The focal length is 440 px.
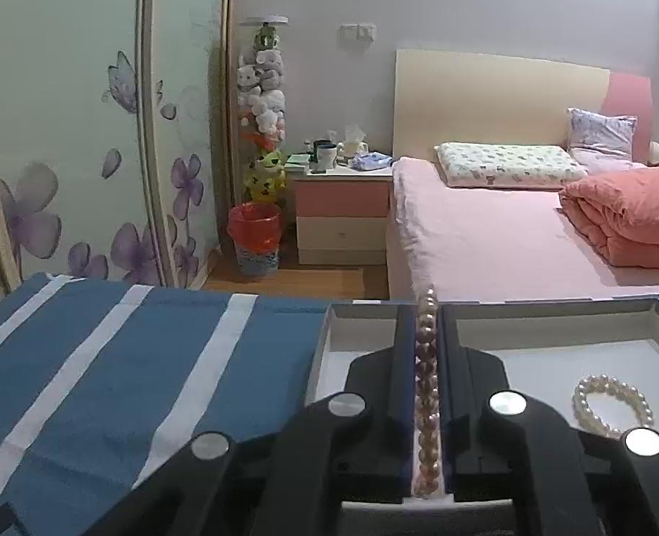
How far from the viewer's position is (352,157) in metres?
2.07

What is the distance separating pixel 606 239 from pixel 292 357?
1.19 meters

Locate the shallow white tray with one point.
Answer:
(619, 352)

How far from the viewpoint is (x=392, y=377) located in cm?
9.0

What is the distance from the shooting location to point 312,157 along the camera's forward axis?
2.08m

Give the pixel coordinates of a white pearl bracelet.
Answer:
[612,401]

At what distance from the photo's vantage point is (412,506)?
199mm

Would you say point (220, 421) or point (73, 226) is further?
point (73, 226)

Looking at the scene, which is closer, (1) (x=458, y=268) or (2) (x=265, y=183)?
(1) (x=458, y=268)

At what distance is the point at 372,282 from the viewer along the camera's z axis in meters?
1.99

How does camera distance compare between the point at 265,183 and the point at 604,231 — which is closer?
the point at 604,231

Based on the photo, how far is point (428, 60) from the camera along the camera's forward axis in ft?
6.38

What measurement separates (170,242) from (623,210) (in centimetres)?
155.3

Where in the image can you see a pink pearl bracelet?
(427, 389)

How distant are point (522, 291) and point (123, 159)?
1.27 m

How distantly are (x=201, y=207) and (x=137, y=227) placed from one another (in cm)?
56.8

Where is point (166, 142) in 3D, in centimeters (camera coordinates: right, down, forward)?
(-64.0, -45.0, 156.2)

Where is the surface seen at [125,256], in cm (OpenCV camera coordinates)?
(-68.7, -1.8, 136.7)

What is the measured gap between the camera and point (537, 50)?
1890mm

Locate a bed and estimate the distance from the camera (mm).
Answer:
(499, 238), 1312 mm

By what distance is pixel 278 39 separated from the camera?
189.9cm
